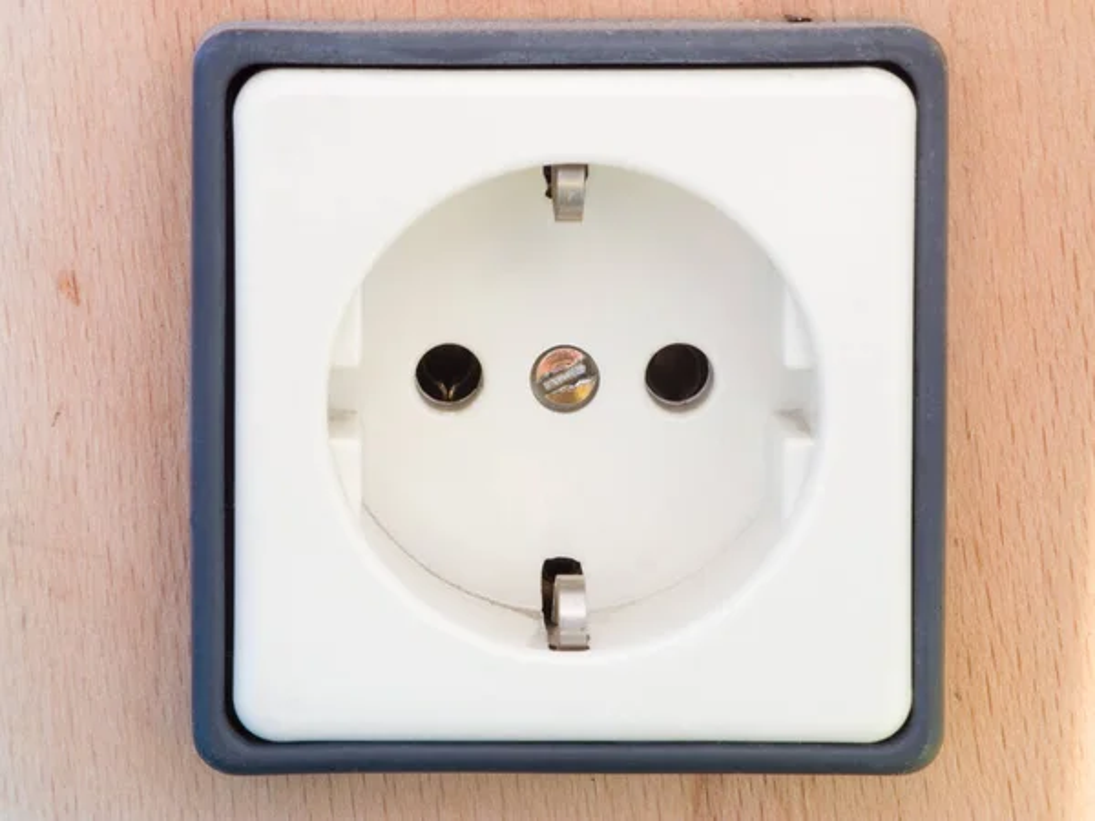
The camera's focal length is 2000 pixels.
**Question:** Not the length, the width: how wide is the round recessed cavity at (617, 376)?
Options: 12.9 cm | 23.0 cm | 7.2 cm | 4.1 cm
**Answer:** 4.1 cm

**Question:** Jaw opening for the grey frame at (546, 50)?
Options: 6.0 cm | 10.1 cm
**Answer:** 6.0 cm

**Question:** how far away is the electrical socket at (628, 431) from the camera in this shot
Options: 16.8 cm | 31.0 cm
**Answer:** 16.8 cm

**Question:** Planning a pinch grasp on the electrical socket at (628, 431): how wide is it?
Options: 9.4 cm | 5.9 cm | 3.7 cm
**Answer:** 5.9 cm

